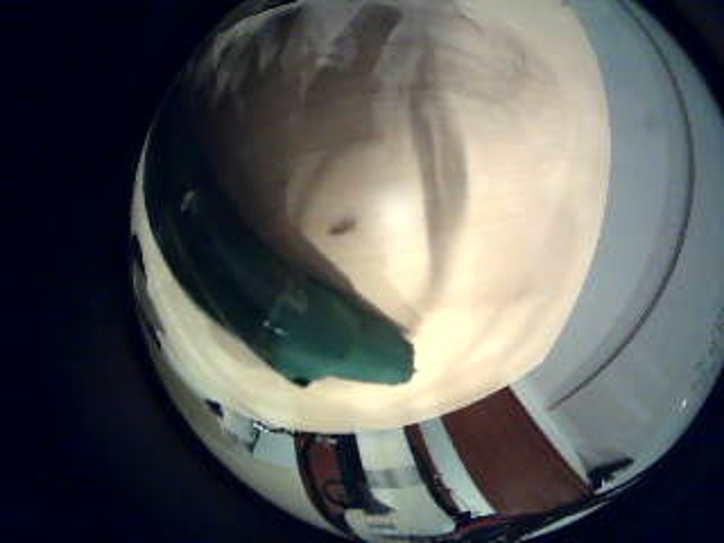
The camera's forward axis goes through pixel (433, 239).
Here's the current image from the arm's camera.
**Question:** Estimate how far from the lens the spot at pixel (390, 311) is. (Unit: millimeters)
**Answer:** 73 millimeters

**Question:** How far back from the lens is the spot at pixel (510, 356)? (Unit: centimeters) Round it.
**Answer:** 16 centimeters

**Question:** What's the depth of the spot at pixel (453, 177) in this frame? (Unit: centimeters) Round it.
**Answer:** 6 centimeters

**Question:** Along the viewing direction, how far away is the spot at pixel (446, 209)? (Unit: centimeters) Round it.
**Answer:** 7 centimeters

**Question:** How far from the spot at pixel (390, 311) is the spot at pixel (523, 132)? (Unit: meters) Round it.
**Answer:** 0.10 meters

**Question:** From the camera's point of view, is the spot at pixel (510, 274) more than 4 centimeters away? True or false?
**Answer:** True

